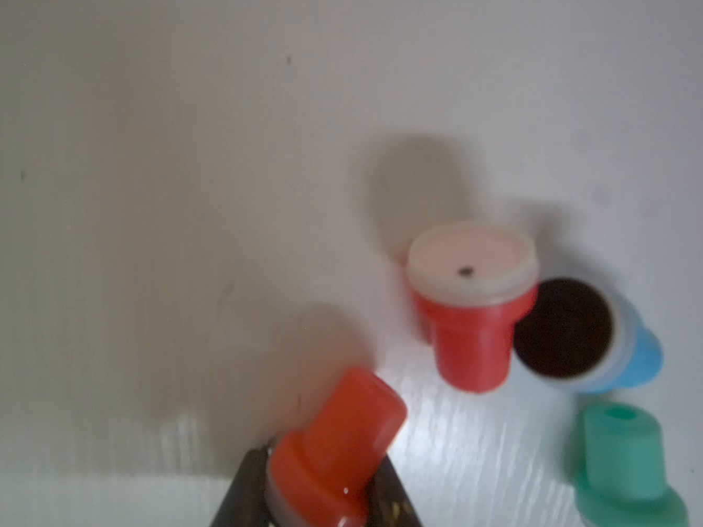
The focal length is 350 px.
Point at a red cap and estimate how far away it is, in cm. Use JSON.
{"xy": [327, 458], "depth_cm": 7.8}
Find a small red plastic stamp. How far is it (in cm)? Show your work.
Position in the image: (474, 261)
Edges: (414, 298), (526, 314)
Size in pixels = √((526 - 414)² + (314 - 298)²) = 113 px
True size ≈ 2.3 cm
Depth = focal length × true size / size in pixels = 350 × 2.3 / 113 = 7.1 cm
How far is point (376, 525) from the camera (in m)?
0.072
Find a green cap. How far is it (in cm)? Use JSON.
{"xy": [635, 515], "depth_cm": 9.6}
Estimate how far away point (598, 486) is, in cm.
10.1
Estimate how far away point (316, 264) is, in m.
0.086
